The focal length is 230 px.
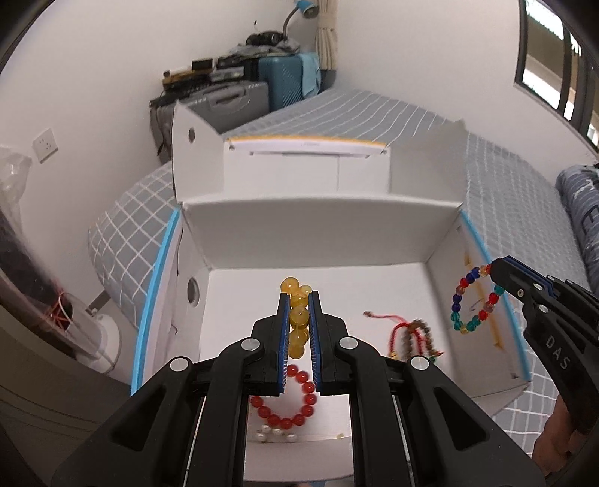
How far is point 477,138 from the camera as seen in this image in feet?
2.55

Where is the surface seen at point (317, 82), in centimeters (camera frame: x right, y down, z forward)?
(10.3, -85.5, 98.0)

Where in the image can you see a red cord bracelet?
(408, 333)

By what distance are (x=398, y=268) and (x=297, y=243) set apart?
0.519ft

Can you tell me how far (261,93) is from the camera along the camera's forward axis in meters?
0.78

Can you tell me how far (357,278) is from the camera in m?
0.30

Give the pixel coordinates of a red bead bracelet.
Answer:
(288,408)

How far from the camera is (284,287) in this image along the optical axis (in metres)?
0.13

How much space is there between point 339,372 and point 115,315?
1.12 metres

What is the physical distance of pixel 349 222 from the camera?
248mm

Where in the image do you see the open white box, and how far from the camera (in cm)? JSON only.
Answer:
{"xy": [318, 239], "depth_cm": 26.7}

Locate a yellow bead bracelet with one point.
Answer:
[297,318]

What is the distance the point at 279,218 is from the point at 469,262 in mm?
231

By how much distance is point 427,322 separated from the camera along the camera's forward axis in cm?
26.0

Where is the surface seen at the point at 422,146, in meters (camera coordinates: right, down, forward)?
(0.208, -0.166, 0.318)

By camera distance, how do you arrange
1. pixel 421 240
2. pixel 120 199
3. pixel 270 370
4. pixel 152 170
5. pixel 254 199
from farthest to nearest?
pixel 152 170 > pixel 120 199 > pixel 421 240 > pixel 254 199 > pixel 270 370

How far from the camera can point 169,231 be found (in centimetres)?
18.9

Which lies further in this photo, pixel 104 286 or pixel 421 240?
pixel 104 286

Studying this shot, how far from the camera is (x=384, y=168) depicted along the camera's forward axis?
43.8 cm

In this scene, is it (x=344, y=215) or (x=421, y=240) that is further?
(x=421, y=240)

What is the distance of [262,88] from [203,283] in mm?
846
